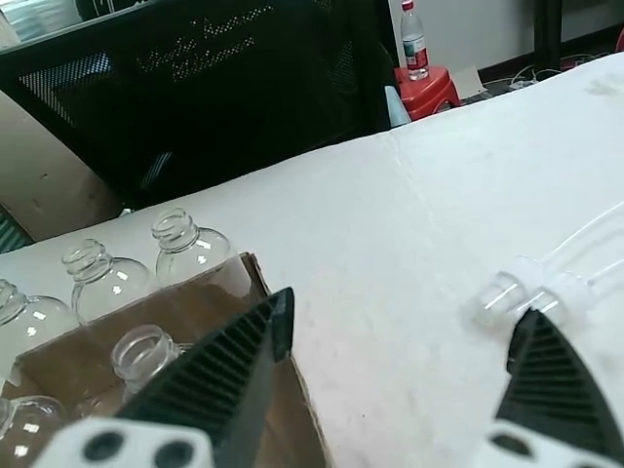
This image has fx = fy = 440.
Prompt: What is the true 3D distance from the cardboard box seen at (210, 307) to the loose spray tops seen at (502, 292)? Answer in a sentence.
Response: Measured in 3D, the distance from the cardboard box seen at (210, 307) to the loose spray tops seen at (502, 292) is 16.9 centimetres.

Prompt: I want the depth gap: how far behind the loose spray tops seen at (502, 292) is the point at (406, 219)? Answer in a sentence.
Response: The depth of the point at (406, 219) exceeds that of the loose spray tops seen at (502, 292) by 9.7 centimetres.

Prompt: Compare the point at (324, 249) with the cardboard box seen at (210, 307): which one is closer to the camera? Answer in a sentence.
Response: The point at (324, 249) and the cardboard box seen at (210, 307) differ in depth, and the closer of them is the cardboard box seen at (210, 307).

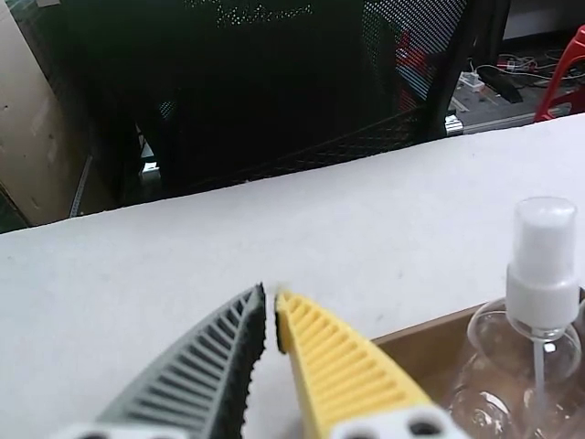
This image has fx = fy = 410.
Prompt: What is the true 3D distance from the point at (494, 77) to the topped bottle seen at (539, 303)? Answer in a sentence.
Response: Measured in 3D, the distance from the point at (494, 77) to the topped bottle seen at (539, 303) is 233.6 centimetres.

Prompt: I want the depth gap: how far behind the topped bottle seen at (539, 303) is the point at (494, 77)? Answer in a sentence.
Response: The depth of the point at (494, 77) exceeds that of the topped bottle seen at (539, 303) by 199.1 centimetres.

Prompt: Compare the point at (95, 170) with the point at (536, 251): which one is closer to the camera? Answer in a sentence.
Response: The point at (95, 170) and the point at (536, 251) differ in depth, and the closer of them is the point at (536, 251).

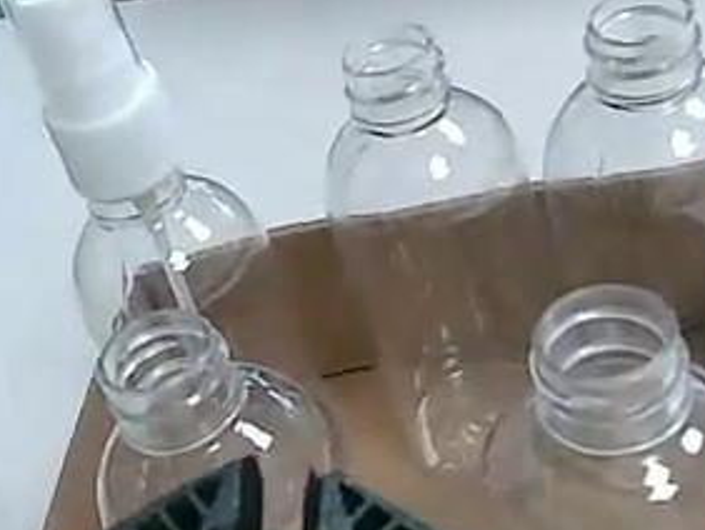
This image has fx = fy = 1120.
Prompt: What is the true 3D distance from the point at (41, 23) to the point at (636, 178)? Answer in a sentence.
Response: Measured in 3D, the distance from the point at (41, 23) to the point at (636, 178) is 11.4 centimetres.

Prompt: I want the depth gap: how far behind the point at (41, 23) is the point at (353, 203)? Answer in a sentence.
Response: The depth of the point at (353, 203) exceeds that of the point at (41, 23) by 3.5 centimetres.

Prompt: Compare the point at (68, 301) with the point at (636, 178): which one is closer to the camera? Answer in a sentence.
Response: The point at (68, 301) and the point at (636, 178) differ in depth, and the closer of them is the point at (636, 178).

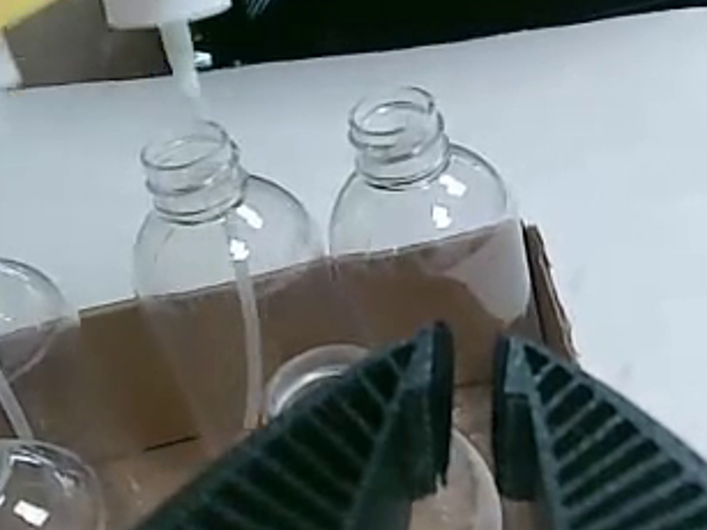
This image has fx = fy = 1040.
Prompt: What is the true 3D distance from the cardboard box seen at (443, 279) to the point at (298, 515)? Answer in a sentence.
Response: Measured in 3D, the distance from the cardboard box seen at (443, 279) to the point at (298, 515) is 12.7 centimetres.

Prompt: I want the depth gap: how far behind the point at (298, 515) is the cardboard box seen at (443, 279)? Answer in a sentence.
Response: The depth of the cardboard box seen at (443, 279) exceeds that of the point at (298, 515) by 12.3 centimetres.

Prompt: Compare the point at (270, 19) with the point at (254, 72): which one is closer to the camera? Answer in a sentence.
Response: The point at (270, 19) and the point at (254, 72) differ in depth, and the closer of them is the point at (254, 72).

